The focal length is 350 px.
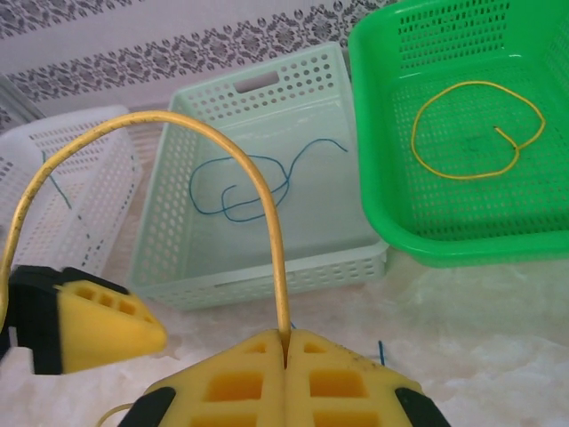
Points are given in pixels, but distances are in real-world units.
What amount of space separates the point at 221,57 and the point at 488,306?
21.43 inches

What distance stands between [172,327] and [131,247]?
0.150m

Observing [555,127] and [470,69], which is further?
[470,69]

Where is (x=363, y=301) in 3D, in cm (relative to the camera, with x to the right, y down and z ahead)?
(7.8, 8.3, 34.8)

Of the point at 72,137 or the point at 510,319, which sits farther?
the point at 72,137

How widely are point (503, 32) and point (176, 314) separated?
0.546m

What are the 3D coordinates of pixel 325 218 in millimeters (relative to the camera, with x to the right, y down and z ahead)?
(48, 1, 412)

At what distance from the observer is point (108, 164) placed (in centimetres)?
44.8

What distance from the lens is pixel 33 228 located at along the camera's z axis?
563 mm

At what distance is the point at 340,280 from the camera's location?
0.345 metres

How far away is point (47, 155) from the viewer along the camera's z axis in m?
0.583

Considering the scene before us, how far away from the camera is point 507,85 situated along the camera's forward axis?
0.443m

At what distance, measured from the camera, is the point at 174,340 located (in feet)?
1.256

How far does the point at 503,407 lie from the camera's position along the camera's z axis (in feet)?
0.880

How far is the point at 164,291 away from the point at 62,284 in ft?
0.448

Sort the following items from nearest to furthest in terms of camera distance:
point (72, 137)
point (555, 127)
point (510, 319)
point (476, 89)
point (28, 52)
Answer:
point (510, 319)
point (555, 127)
point (476, 89)
point (72, 137)
point (28, 52)

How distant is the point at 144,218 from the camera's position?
385 millimetres
